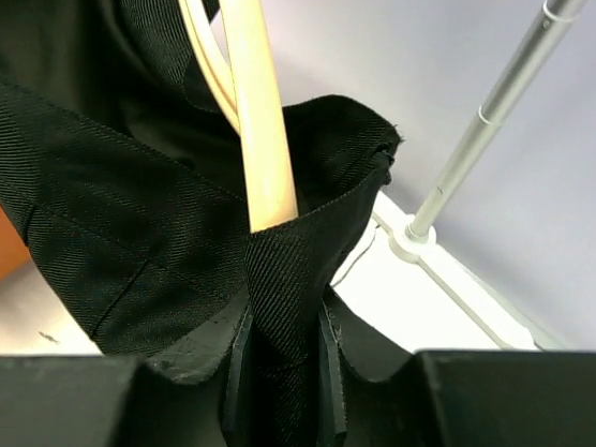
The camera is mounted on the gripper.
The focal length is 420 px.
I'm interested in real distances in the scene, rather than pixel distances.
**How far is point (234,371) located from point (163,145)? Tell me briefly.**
It comes to 149 mm.

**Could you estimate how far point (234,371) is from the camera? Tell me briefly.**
80 mm.

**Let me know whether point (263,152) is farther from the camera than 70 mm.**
yes

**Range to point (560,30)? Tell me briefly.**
Close to 267 mm.

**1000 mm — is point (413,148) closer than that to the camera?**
yes

